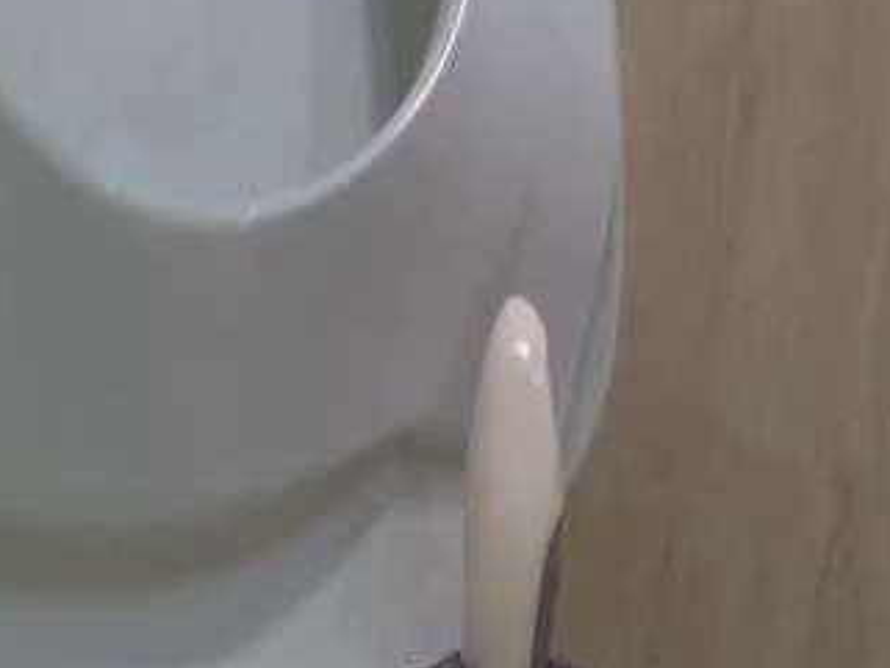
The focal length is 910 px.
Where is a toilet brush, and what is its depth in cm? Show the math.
Location: (511, 533)
Edges: (463, 548), (549, 549)
Size in the image = √((549 − 463)² + (549 − 548)²) = 86 px
Real size ≈ 1.9 cm
Distance = focal length × real size ÷ size in the image = 910 × 1.9 ÷ 86 = 20.1 cm
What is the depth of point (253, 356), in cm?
26.8
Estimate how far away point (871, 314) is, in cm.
60.9
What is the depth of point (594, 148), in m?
0.351
